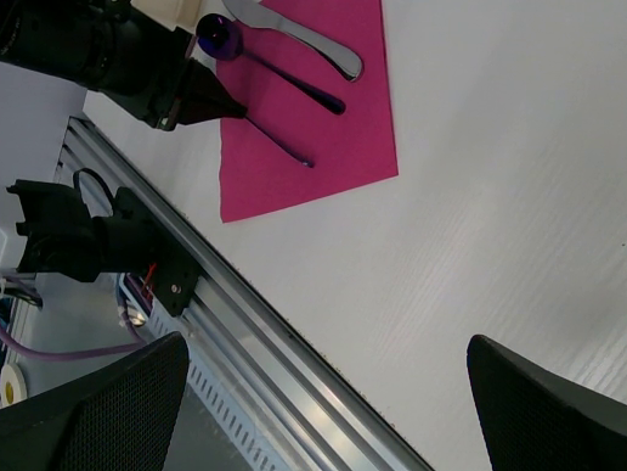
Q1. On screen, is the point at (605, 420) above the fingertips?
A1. No.

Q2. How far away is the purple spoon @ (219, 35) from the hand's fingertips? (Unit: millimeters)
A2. Approx. 416 mm.

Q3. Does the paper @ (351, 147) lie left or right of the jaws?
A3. Right.

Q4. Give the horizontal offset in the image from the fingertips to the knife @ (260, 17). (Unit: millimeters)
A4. Left: 67 mm.

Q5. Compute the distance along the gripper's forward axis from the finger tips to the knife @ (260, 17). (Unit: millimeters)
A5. Approx. 393 mm.

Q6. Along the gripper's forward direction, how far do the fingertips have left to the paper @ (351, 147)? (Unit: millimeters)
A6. Approx. 244 mm.

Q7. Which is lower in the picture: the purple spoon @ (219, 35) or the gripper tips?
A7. The gripper tips.

